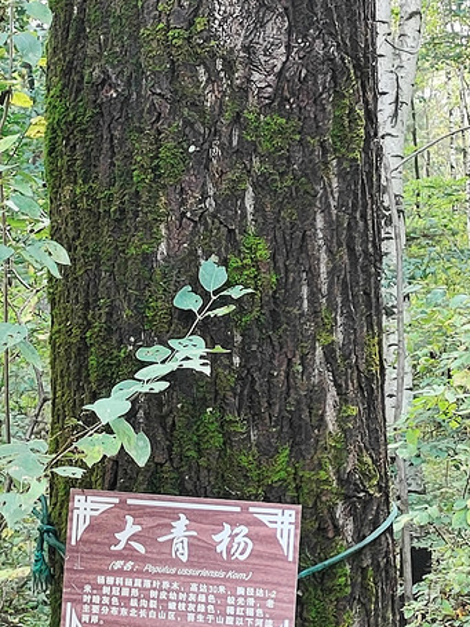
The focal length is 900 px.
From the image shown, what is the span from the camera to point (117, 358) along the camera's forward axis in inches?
55.5

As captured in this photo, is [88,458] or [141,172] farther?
[141,172]

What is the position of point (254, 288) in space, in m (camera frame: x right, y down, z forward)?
(0.03, -0.04, 1.37)

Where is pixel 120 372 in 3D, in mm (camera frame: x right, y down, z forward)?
(-180, 93, 1406)

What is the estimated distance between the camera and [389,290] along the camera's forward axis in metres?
4.91

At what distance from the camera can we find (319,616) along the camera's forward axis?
4.44 feet

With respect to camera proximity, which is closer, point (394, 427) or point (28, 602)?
point (394, 427)

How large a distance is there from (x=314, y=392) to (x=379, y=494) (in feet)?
0.69

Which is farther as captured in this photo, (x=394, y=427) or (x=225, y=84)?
(x=394, y=427)

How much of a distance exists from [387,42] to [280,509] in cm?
426

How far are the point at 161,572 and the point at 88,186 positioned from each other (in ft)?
2.03

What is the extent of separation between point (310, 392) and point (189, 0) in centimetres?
64

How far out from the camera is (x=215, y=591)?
132 centimetres

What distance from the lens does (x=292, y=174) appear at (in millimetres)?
1384

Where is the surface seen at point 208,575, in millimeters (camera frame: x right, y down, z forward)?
(-39, 388, 1328)

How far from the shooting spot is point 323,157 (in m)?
1.40

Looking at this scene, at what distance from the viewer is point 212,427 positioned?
136 centimetres

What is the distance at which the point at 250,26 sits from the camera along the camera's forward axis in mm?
1383

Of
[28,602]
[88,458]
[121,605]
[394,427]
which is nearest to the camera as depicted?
[88,458]

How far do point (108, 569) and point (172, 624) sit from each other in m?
0.13

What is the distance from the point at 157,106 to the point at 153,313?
0.32 m

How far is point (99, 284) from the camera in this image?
1.43 meters

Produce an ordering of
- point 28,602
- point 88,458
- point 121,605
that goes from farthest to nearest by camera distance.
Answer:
1. point 28,602
2. point 121,605
3. point 88,458
